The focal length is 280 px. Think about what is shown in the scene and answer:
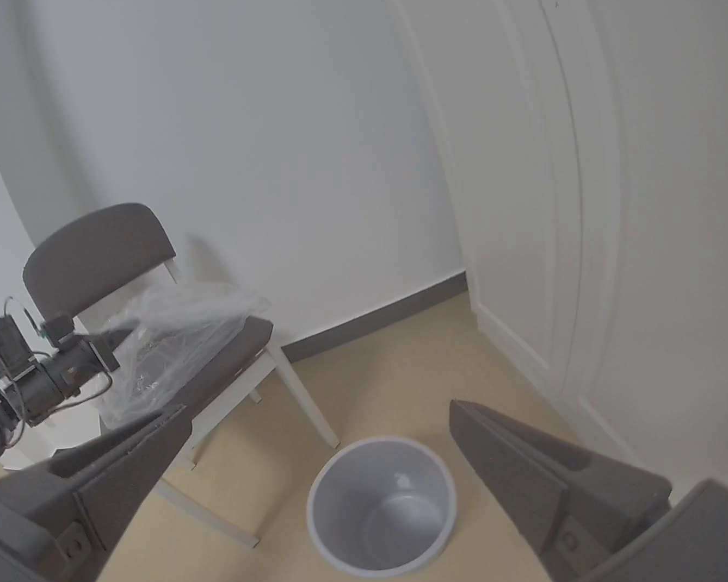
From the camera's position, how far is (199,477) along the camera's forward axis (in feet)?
2.305

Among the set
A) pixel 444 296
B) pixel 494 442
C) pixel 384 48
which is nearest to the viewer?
pixel 494 442

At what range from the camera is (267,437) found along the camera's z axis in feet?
2.630

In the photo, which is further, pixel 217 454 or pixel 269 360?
pixel 217 454

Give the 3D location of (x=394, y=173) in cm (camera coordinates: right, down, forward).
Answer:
(10.3, -37.0, 84.6)

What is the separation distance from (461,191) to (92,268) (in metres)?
0.926

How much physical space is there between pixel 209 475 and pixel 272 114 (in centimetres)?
112.4

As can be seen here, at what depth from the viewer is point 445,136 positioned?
22.61 inches

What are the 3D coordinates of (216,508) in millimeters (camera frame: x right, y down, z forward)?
(-386, 629, 608)

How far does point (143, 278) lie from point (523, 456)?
106.4 cm

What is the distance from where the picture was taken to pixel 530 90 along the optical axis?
0.306m

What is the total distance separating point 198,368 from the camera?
0.442m

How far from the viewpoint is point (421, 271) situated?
103.1 cm

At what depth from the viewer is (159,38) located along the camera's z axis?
0.482 meters

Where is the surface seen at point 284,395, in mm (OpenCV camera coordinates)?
(-273, 377, 944)

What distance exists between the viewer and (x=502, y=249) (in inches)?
23.10

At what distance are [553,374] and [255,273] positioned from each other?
0.876 metres

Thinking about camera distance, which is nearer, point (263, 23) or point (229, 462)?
point (263, 23)

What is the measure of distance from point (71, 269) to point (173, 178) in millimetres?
404

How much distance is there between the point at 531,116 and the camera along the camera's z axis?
0.334 meters

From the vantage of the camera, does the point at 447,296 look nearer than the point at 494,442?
No

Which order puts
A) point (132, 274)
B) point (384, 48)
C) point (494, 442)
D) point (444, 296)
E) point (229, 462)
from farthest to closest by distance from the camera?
point (444, 296)
point (229, 462)
point (384, 48)
point (132, 274)
point (494, 442)

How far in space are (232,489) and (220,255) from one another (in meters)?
0.726
